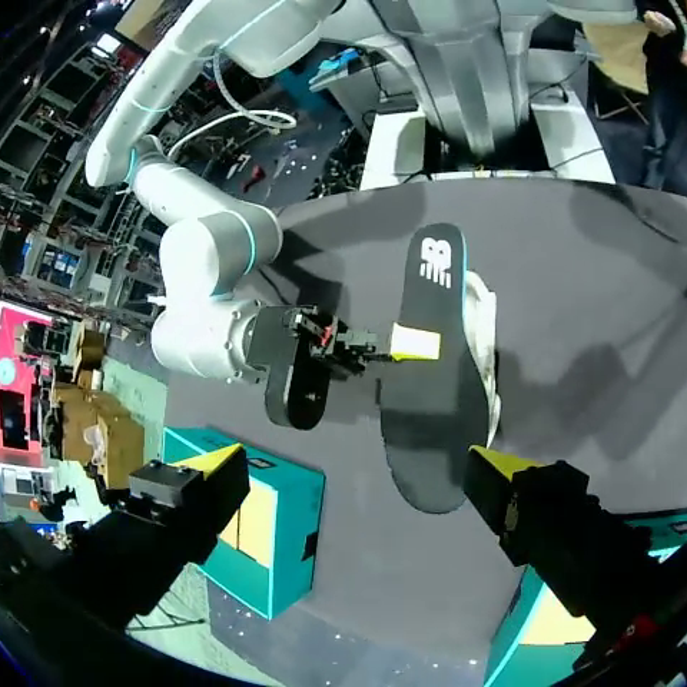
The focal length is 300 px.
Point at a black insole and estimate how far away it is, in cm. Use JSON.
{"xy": [432, 400], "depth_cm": 23.2}
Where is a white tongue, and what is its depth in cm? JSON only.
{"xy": [477, 299], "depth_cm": 40.4}
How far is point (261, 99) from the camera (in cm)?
262.8
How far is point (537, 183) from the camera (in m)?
0.470
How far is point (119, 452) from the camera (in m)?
1.776
